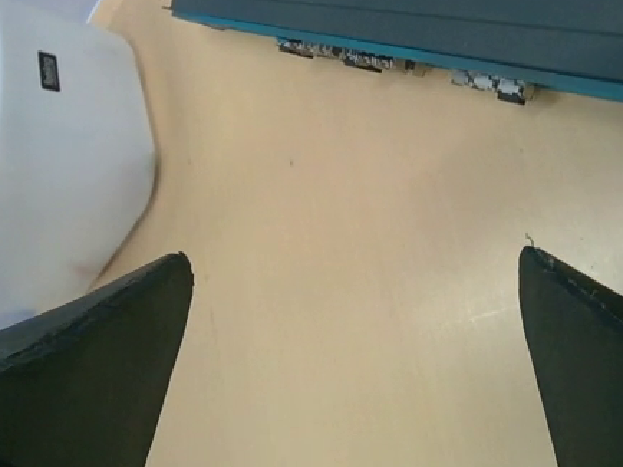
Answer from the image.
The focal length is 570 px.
<question>quick check: the tub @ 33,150 left or right of the tool tip
(A) right (B) left</question>
<answer>(B)</answer>
<question>How far is it, along the gripper's heading, from the fingertips to the tub?
(A) 23.5 cm (B) 5.4 cm (C) 11.3 cm</question>
<answer>(A)</answer>
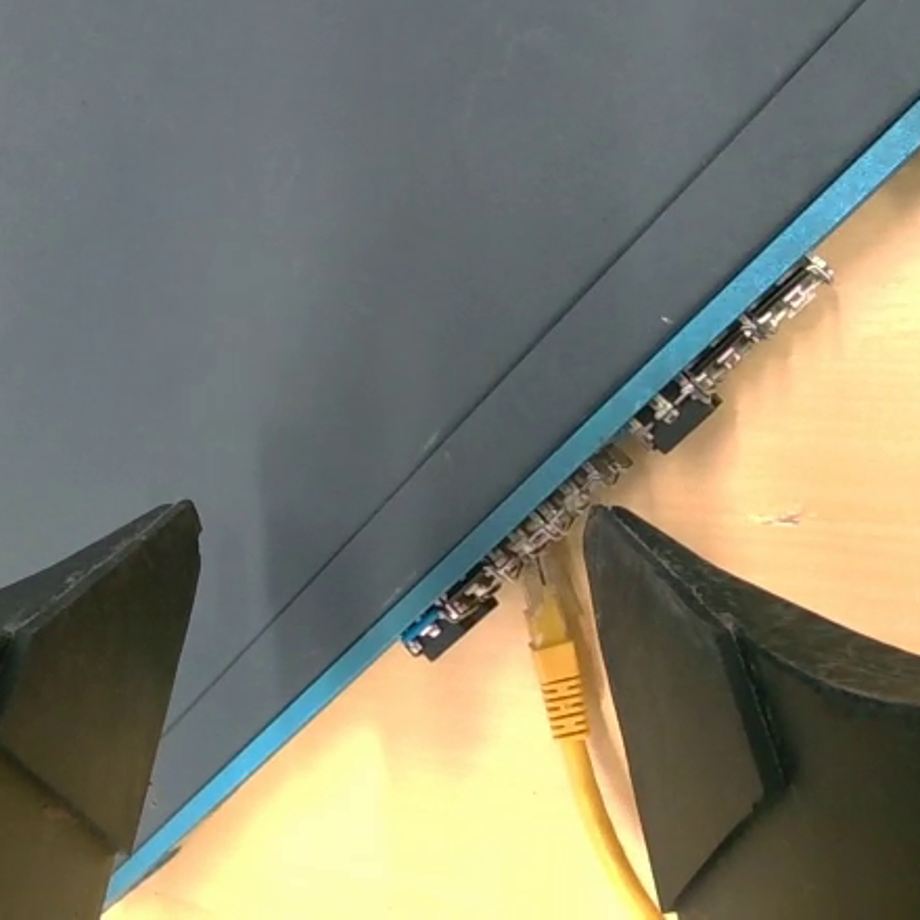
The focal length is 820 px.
<question>quick check: the yellow plug @ 553,659 left or right of the tool tip
(A) left (B) right</question>
<answer>(B)</answer>
